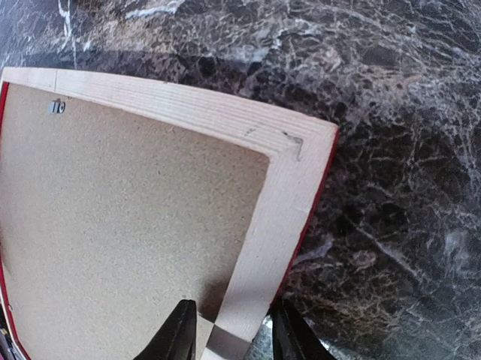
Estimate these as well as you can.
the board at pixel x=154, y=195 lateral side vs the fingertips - left
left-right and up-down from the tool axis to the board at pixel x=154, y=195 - 3.6 cm left and 3.4 cm up
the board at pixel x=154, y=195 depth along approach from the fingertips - 3.4 cm
